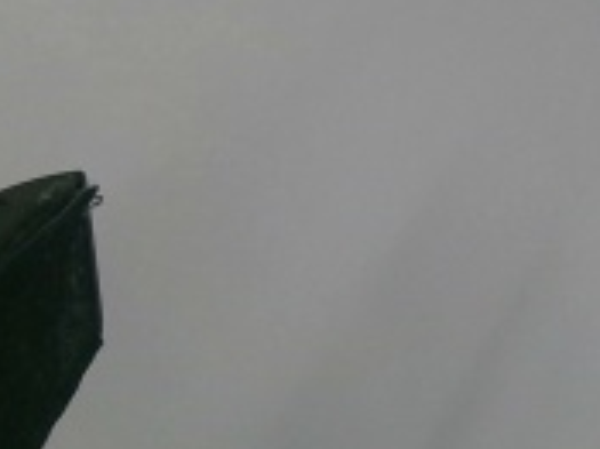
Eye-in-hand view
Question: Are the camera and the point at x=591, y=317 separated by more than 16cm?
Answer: yes

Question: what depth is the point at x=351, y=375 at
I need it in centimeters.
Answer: 21.6cm

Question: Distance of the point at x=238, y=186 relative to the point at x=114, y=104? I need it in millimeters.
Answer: 68mm

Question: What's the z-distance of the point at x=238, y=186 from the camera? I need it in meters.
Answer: 0.257m

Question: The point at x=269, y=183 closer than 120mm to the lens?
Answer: no

